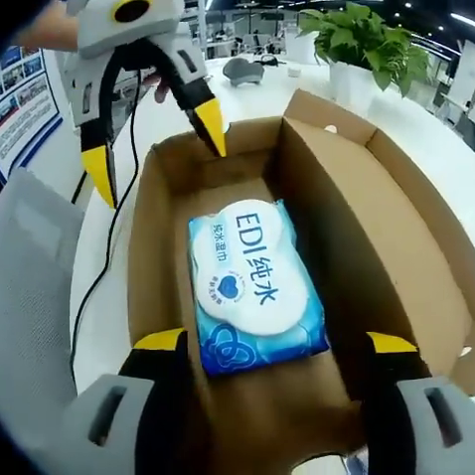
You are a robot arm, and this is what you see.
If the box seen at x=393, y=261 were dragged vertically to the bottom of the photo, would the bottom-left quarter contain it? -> No
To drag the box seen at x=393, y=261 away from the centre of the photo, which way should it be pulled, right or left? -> Right
